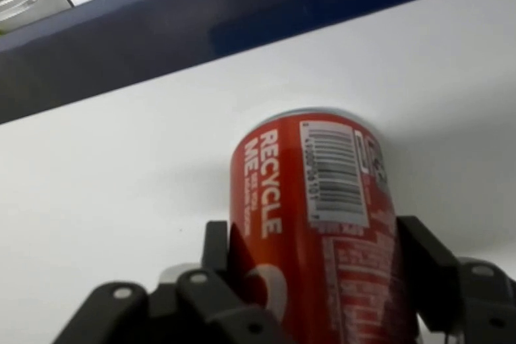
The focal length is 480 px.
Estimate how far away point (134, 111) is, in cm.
16.7
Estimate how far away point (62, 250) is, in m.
0.250
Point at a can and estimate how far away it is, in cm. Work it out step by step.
Pixel: (314, 225)
Edges: (230, 253), (395, 219)
Size in the image = √((395 − 230)² + (253 − 219)²) = 168 px
True size ≈ 5.2 cm
Depth = focal length × true size ÷ size in the image = 480 × 5.2 ÷ 168 = 14.9 cm
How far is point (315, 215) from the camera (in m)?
0.140
